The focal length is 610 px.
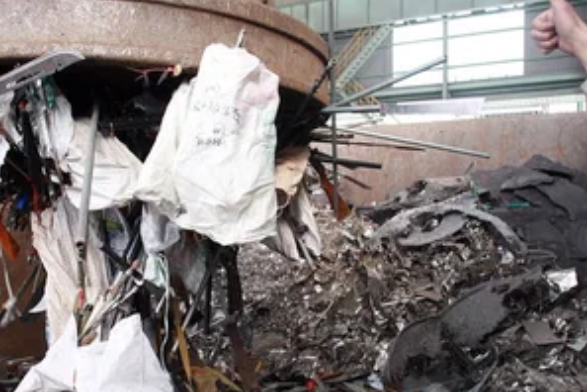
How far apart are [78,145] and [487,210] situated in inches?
206

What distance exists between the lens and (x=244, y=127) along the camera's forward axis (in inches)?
89.5

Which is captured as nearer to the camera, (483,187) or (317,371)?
(317,371)

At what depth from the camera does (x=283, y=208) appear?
111 inches

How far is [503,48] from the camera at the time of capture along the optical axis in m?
14.9

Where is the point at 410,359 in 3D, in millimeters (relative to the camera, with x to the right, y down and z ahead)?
(914, 1291, 4718)

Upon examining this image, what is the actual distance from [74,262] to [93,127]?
26.9 inches

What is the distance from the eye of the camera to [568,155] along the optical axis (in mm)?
8242

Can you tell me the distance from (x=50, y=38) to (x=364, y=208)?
615 centimetres

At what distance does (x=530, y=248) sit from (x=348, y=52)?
10293mm

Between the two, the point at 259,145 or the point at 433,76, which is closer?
the point at 259,145

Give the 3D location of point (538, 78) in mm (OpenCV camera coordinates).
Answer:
(5457, -2575, 14211)

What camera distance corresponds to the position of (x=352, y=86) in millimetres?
15686

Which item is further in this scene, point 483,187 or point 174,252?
point 483,187

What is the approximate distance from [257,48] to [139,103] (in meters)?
0.58

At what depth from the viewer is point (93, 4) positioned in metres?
2.34

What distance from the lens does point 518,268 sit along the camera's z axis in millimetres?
5780

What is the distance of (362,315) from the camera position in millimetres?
5875

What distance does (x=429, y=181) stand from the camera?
837 cm

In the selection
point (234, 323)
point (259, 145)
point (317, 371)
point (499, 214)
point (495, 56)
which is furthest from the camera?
point (495, 56)

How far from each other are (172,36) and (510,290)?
150 inches

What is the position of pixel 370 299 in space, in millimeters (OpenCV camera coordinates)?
(761, 1045, 6008)

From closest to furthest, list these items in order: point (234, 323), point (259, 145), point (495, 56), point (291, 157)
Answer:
point (259, 145)
point (291, 157)
point (234, 323)
point (495, 56)
